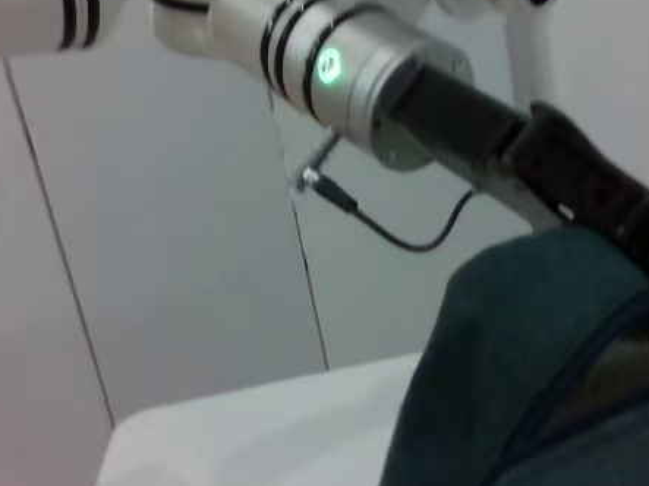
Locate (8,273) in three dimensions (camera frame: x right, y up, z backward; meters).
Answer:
(-0.469, -0.046, -1.348)

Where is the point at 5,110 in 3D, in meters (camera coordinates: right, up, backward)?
(-0.445, 0.184, -1.282)

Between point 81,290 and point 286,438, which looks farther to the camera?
point 81,290

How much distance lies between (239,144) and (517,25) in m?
0.42

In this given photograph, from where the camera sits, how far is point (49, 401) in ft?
4.63

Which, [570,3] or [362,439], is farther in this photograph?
[570,3]

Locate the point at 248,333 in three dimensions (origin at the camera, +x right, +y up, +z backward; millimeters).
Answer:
(-119, -140, -1380)

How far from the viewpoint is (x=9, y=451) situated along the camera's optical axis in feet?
4.71

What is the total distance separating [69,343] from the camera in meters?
1.38

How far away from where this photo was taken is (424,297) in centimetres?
134.6

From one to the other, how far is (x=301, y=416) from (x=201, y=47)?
285 millimetres

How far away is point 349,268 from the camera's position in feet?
4.40

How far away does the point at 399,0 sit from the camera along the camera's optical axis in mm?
460

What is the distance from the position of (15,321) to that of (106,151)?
0.30m

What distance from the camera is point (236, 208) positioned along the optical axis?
1.32m

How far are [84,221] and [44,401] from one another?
0.31 meters

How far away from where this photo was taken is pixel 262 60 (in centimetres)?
45.8

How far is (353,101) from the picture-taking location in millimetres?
410

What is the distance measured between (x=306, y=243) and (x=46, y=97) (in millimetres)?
418

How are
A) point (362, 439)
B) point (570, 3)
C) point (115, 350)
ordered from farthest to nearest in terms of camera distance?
point (115, 350), point (570, 3), point (362, 439)

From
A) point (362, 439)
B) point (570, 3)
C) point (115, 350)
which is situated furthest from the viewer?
point (115, 350)

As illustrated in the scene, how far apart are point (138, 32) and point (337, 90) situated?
90.9 cm

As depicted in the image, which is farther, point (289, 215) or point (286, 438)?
point (289, 215)
